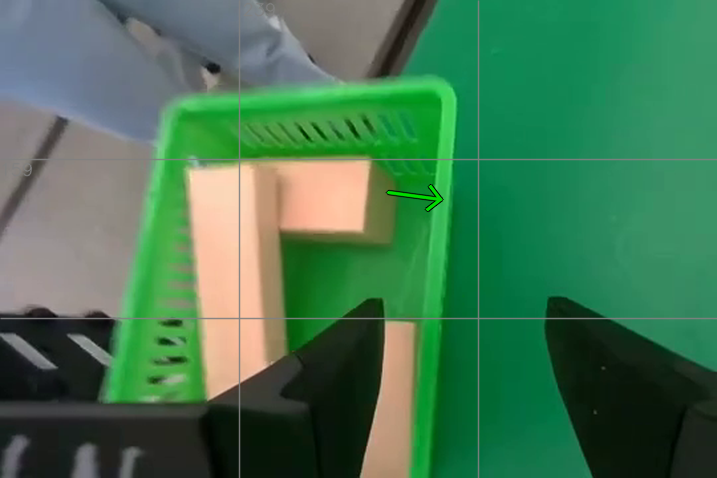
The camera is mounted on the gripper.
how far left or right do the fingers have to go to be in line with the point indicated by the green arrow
0.2 in left.
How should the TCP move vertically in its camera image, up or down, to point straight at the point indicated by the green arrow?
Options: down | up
up
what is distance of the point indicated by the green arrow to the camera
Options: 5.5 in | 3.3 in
5.5 in
